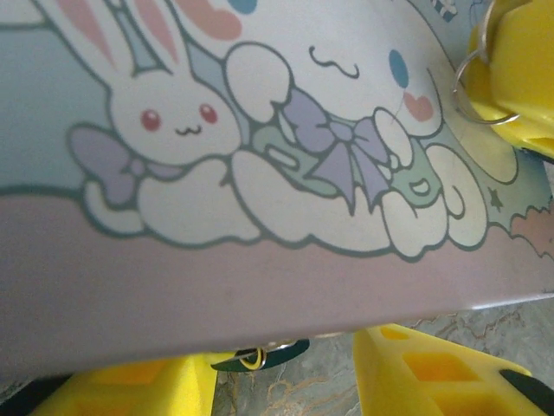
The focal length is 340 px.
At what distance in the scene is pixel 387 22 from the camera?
0.216ft

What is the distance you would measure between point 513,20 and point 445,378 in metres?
0.068

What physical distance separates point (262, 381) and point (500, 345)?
0.556 ft

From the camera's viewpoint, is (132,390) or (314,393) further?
(314,393)

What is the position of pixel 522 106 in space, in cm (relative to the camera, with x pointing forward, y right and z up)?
(6.5, 4.8, 2.0)

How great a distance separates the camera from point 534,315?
235 millimetres

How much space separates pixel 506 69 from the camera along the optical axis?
0.202 ft

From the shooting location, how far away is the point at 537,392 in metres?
0.056

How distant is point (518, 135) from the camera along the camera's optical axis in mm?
76

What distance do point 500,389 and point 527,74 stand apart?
5.5 cm

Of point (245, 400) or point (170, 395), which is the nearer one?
point (170, 395)

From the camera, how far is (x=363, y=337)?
0.268ft

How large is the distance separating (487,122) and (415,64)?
2.1cm

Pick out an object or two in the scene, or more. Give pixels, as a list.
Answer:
- padlock (260, 355)

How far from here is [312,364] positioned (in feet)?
0.416

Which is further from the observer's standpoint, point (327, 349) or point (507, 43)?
point (327, 349)

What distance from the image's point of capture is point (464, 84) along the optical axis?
0.074m

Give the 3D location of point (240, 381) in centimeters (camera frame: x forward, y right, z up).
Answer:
(11.0, -1.1, -5.6)
